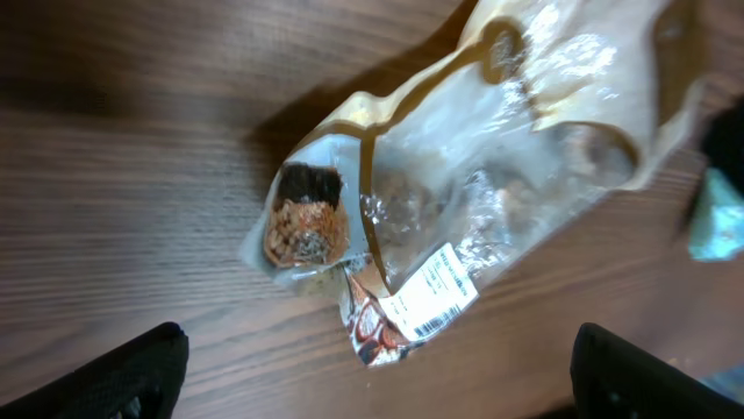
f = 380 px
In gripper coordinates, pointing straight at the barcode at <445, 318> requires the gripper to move down.
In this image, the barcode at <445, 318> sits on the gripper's right.
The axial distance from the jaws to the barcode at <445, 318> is 5.3 cm.
